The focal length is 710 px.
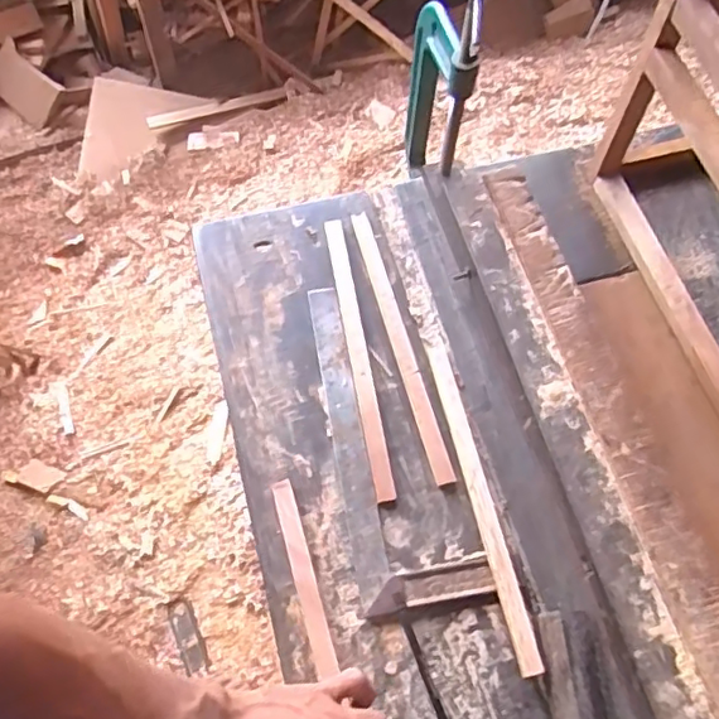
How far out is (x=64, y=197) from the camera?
5.526 feet

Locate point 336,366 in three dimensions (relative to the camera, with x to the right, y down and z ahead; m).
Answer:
(-0.022, 0.006, 0.658)

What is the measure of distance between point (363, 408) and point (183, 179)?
1.22 m

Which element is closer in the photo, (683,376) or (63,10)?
(683,376)

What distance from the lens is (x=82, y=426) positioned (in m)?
1.37

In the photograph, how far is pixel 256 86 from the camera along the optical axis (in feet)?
5.85

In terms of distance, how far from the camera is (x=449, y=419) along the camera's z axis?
62.5 cm

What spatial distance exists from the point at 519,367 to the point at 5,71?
156.9 cm

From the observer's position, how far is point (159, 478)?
1.31 metres

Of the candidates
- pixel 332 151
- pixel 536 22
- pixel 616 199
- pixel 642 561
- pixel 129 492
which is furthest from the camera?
pixel 536 22

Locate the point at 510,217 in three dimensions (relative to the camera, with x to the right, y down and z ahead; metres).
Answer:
(0.143, -0.134, 0.669)

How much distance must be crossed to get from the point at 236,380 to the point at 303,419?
0.07 m

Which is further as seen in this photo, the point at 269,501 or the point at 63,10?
the point at 63,10

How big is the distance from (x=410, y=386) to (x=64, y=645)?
0.37 metres

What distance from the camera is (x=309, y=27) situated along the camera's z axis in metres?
1.72

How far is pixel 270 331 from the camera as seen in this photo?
2.195 feet

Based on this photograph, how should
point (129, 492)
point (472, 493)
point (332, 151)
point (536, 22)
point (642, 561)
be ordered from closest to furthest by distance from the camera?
point (642, 561) → point (472, 493) → point (129, 492) → point (332, 151) → point (536, 22)

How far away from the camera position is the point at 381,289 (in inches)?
27.15

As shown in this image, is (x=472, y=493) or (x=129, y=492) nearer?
(x=472, y=493)

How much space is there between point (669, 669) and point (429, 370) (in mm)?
302

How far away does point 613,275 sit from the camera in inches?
27.98

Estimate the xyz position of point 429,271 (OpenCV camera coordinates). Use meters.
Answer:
(0.070, -0.087, 0.705)

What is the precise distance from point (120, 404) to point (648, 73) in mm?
1119
